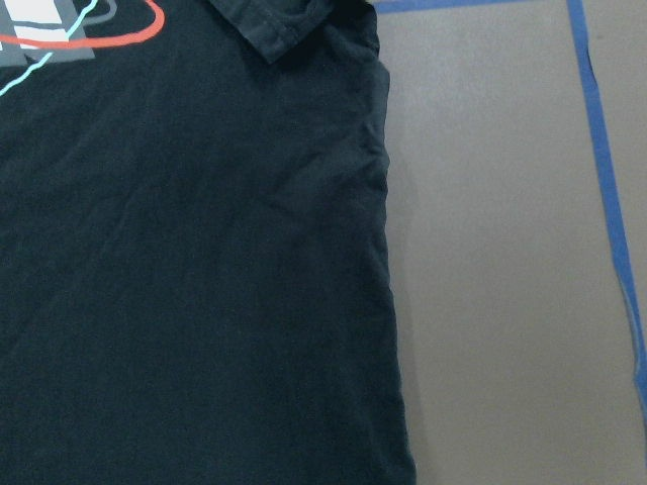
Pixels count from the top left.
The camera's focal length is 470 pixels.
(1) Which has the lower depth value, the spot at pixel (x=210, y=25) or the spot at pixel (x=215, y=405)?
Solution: The spot at pixel (x=215, y=405).
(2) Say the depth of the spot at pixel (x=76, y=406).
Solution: 27.5 centimeters.
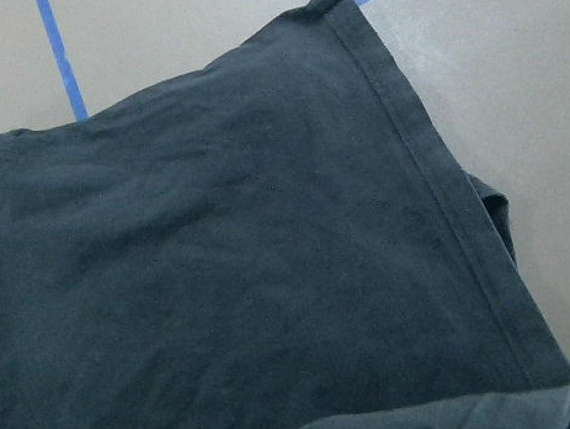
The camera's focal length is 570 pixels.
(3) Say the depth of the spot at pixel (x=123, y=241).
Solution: 38.5 centimeters.
